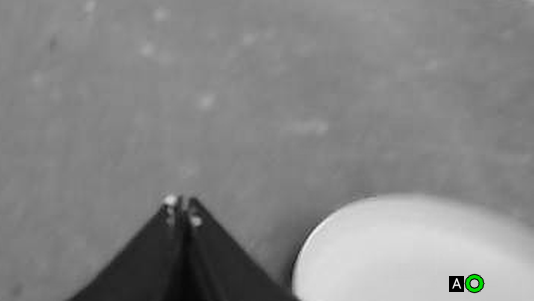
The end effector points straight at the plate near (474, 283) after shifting 0.17 metres right and 0.17 metres down.
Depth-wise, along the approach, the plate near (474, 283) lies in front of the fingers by 0.21 metres.
